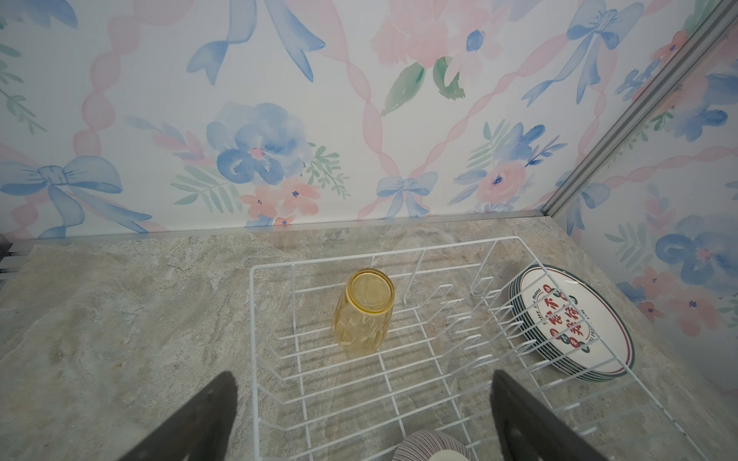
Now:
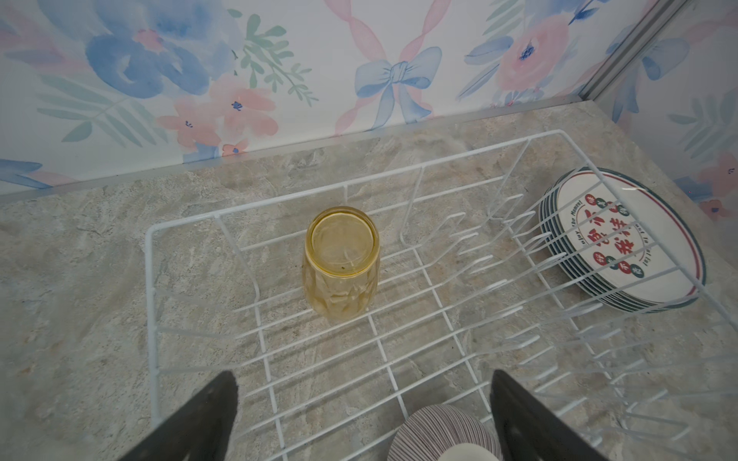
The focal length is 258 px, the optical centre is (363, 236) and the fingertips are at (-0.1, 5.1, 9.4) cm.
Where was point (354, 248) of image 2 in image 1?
[378, 297]
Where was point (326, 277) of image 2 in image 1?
[358, 313]
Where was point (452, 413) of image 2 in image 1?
[444, 436]
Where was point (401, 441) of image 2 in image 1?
[403, 451]
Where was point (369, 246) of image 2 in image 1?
[387, 297]
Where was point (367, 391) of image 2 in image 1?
[374, 418]
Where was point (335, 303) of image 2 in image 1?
[359, 336]
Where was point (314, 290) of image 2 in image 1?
[345, 325]
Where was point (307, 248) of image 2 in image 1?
[346, 293]
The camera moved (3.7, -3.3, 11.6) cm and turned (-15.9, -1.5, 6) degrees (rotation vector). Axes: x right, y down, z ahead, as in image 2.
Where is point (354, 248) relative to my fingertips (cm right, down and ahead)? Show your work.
Same point in image 1: (378, 297)
Lens distortion: small
Corrected for the turn = (378, 297) rotated by (15.9, 1.5, -6) degrees = (387, 222)
Parallax in x = 387 - 354 = 33 px
Pixels from centre = 387 - 363 = 24 px
Depth = (focal length · move right - pixels from centre · move ahead) / parallax = (258 · 3.7 - 24 · 11.6) / 33 = (954.6 - 278.4) / 33 = 676.2 / 33 = 20.5 cm
Right of the camera = (x - centre x) · depth / focal length = (354 - 363) · 20.5 / 258 = -0.7 cm
Down from the camera = (y - centre y) · depth / focal length = (248 - 236) · 20.5 / 258 = 1.0 cm
From the fingertips = (right, down, depth) - fingertips = (-0.7, 1.0, 20.5) - (-0.1, 5.1, 9.4) = (-0.6, -4.1, 11.1) cm
Is that point where the fingertips would close? no
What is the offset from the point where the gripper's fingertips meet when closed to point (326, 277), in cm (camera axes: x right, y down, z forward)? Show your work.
Same point in image 1: (358, 313)
Lens distortion: small
Corrected for the turn = (358, 313) rotated by (15.9, 1.5, -6) degrees = (369, 239)
Parallax in x = 369 - 326 = 43 px
Pixels from centre = 369 - 363 = 6 px
Depth = (focal length · move right - pixels from centre · move ahead) / parallax = (258 · 3.7 - 6 · 11.6) / 43 = (954.6 - 69.6) / 43 = 885 / 43 = 20.6 cm
Right of the camera ≈ -3.0 cm
Down from the camera ≈ 3.0 cm
From the fingertips = (right, down, depth) - fingertips = (-3.0, 3.0, 20.6) - (-0.1, 5.1, 9.4) = (-2.9, -2.1, 11.2) cm
Is that point where the fingertips would close? no
